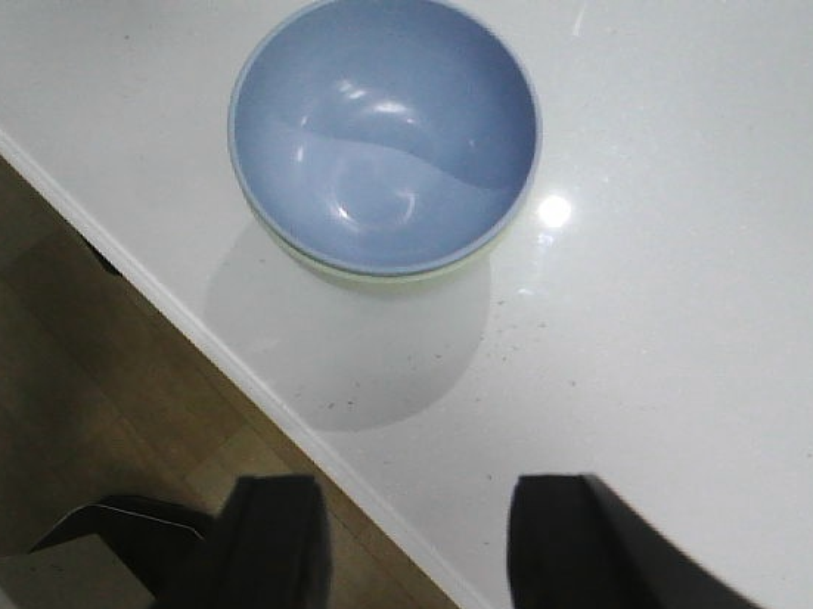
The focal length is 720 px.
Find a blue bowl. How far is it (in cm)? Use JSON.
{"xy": [385, 114], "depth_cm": 37.1}
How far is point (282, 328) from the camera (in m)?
0.361
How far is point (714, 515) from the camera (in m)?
0.329
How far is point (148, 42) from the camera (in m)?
0.425
